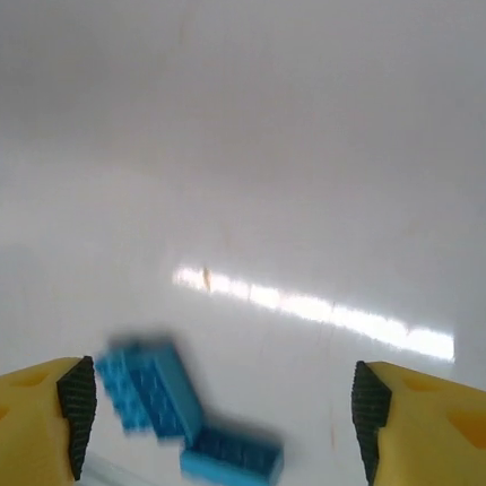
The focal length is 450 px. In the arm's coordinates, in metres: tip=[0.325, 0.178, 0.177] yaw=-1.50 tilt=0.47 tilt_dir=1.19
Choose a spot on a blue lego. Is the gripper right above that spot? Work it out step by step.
Blue lego: pixel (228, 460)
Going straight down, the gripper lands at: (350, 211)
Error right in the picture ~ -0.059 m
Error up in the picture ~ -0.169 m
Picture right, in the arm's axes = (cos(yaw), sin(yaw)) = (cos(-1.50), sin(-1.50)) = (0.071, -0.997)
Picture up, in the arm's axes = (-sin(yaw), cos(yaw)) = (0.997, 0.071)
Move = error right * picture right + error up * picture up = -0.059 * (0.071, -0.997) + (-0.169) * (0.997, 0.071) = (-0.173, 0.047) m
Target = tip + move = (0.325, 0.178) + (-0.173, 0.047) = (0.152, 0.225) m
Distance to move = sqrt((-0.173)**2 + 0.047**2) = 0.179 m
Lined up (within 0.02 m)? 0.179 >= 0.02, so no
